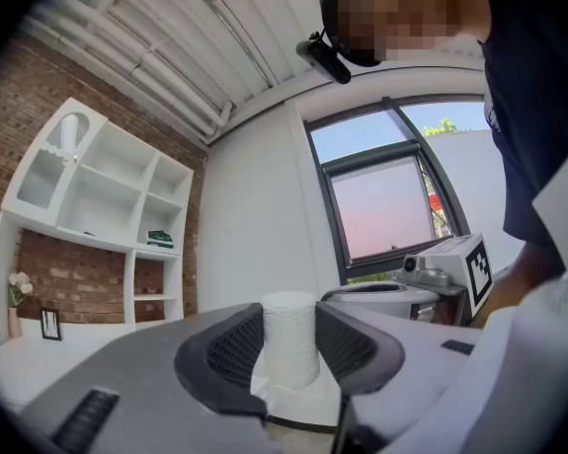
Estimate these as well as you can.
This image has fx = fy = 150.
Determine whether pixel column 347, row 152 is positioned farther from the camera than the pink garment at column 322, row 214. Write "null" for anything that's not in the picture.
null
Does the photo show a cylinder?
Yes.
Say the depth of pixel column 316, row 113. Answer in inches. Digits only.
58.5
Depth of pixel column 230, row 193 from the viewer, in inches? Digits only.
51.9
